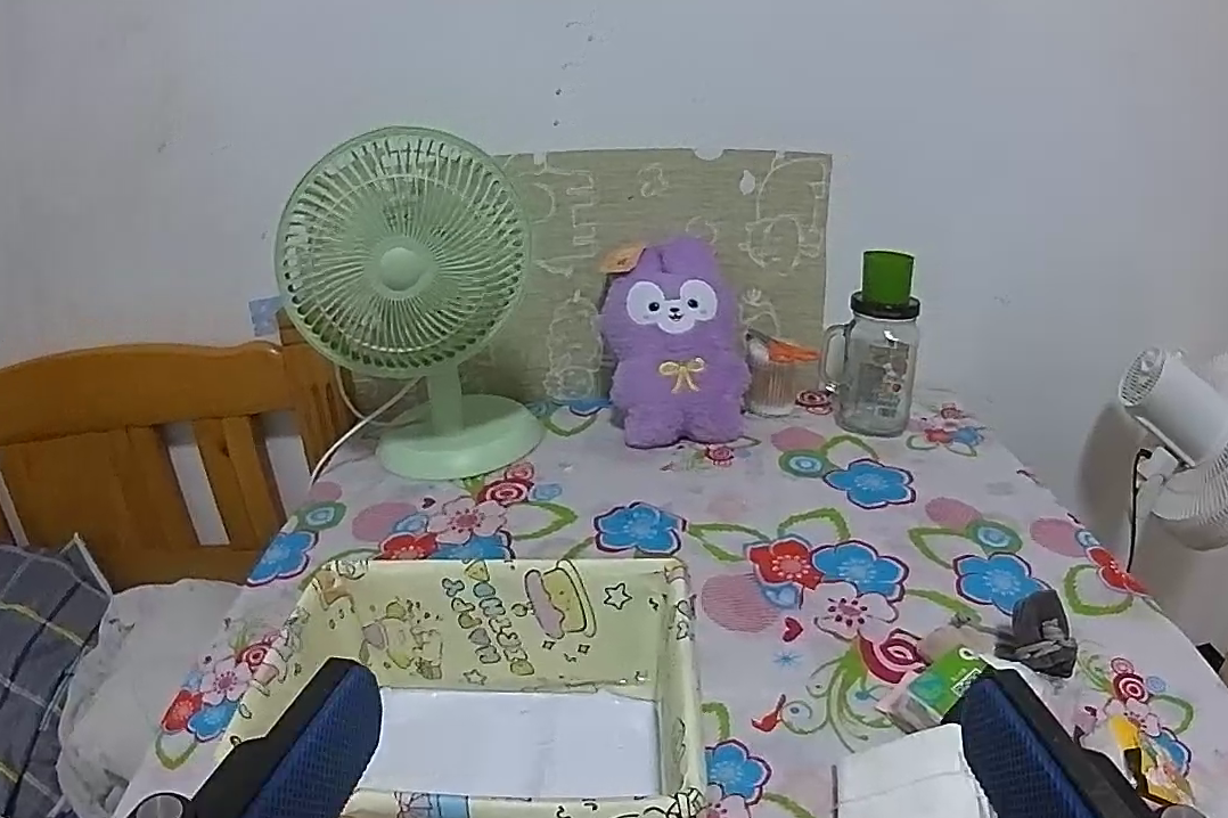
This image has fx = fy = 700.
Q: Suppose the purple plush toy is rotated so it points at the green fan. Does it then point left or right in the camera's view?
A. right B. left
A: B
Q: If the purple plush toy should be pushed away from the green lid, do the fingers go on its right or left side in the camera image?
A. left B. right
A: B
Q: Suppose the green fan stays put and the green lid gets nudged toward it. Seen from the camera, does the green lid slide right or left?
A. right B. left
A: B
